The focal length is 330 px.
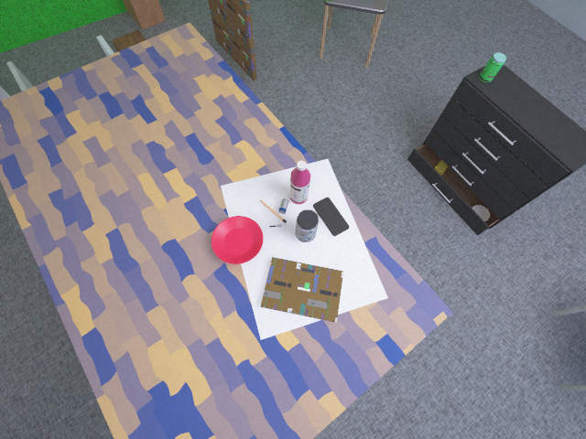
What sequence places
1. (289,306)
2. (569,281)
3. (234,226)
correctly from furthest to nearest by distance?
(569,281)
(234,226)
(289,306)

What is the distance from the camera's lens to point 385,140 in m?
2.338

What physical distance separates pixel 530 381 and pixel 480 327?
0.336m

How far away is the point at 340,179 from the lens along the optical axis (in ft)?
7.184

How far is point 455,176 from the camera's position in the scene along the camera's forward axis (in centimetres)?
221.6

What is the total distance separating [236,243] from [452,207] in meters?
1.575

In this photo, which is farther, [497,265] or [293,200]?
[497,265]

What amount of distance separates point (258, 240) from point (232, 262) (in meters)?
0.117

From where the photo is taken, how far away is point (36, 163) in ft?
4.087

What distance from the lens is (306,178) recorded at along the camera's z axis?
106.4 cm

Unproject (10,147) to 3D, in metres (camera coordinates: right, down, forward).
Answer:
(-1.102, -0.281, 1.272)

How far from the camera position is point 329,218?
117.3cm

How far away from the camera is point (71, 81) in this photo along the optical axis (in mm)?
1424

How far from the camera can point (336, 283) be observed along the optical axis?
1068 mm

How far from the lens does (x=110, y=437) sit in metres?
1.553

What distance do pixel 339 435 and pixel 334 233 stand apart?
1093mm

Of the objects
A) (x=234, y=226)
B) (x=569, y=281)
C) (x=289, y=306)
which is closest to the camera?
(x=289, y=306)

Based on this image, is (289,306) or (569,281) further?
(569,281)

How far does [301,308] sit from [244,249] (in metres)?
0.280

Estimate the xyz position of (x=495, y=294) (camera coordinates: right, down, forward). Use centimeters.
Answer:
(117.8, 43.4, 189.4)

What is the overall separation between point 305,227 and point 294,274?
16.9 cm

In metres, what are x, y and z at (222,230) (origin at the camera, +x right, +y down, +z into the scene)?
(-0.247, 0.040, 1.136)
